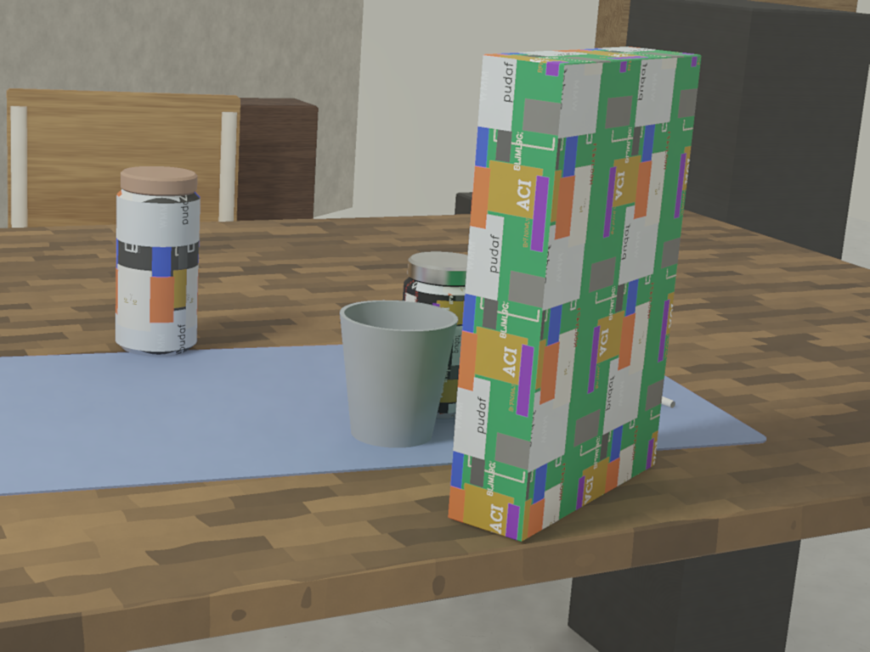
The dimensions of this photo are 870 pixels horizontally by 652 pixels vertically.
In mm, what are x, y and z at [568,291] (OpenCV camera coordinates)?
(81, -21, 879)

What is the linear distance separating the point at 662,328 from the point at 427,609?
5.532 ft

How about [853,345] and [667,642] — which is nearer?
[853,345]

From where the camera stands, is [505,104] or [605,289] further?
[605,289]

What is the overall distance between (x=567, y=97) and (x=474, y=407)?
7.88 inches

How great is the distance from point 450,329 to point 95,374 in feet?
1.025

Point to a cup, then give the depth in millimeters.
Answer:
(395, 369), 1019 millimeters

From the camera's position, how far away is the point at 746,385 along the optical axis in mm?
1260

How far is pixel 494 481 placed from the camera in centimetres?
89.8

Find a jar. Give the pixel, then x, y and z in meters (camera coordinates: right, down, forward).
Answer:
(157, 261), at (-0.228, -0.053, 1.193)

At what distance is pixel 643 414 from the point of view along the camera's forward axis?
3.312 ft

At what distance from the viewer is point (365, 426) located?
1.043 metres

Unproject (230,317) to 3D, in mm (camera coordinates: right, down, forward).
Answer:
(-191, -8, 1360)

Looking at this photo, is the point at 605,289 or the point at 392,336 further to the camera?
the point at 392,336

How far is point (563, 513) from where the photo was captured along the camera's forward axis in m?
0.936

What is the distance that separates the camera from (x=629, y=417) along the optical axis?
0.990m

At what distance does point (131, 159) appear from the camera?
2689mm

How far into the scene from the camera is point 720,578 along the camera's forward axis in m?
2.297

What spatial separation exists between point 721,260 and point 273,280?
57.9 cm
